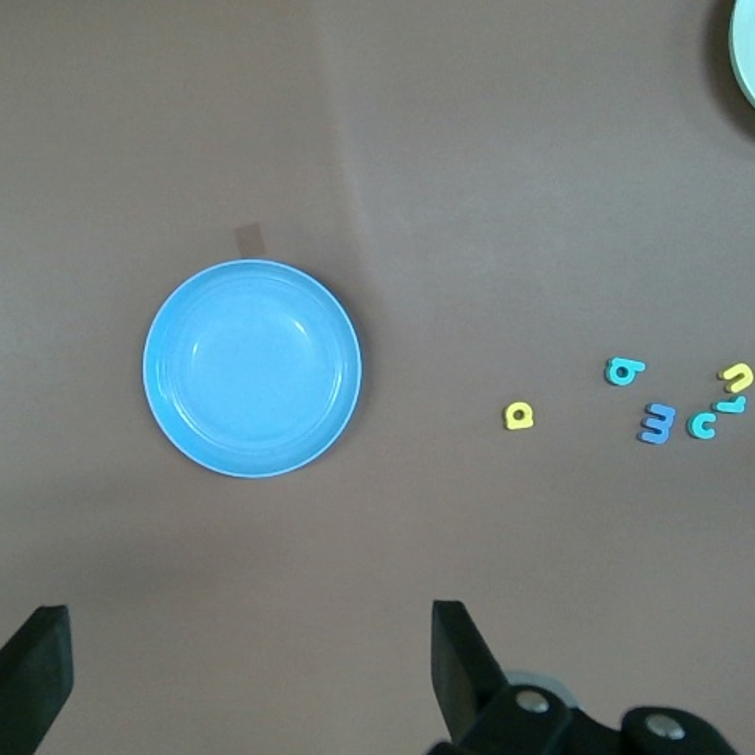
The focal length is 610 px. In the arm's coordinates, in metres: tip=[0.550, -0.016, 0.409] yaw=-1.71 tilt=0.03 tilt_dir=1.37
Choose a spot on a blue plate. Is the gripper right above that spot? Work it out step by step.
Blue plate: pixel (252, 371)
Spot straight below the gripper: (293, 413)
Error right in the picture ≈ -0.038 m
Error up in the picture ≈ 0.039 m
Picture right, in the arm's axes = (cos(yaw), sin(yaw)) = (cos(-1.71), sin(-1.71)) = (-0.139, -0.990)
Picture up, in the arm's axes = (-sin(yaw), cos(yaw)) = (0.990, -0.139)
Move = error right × picture right + error up × picture up = -0.038 × (-0.139, -0.990) + 0.039 × (0.990, -0.139) = (0.044, 0.032) m
Goal = tip + move = (0.550, -0.016) + (0.044, 0.032) = (0.594, 0.016) m
Length of the move = √(0.044² + 0.032²) = 0.054 m
Lined up (within 0.02 m)? 0.054 ≥ 0.02, so no
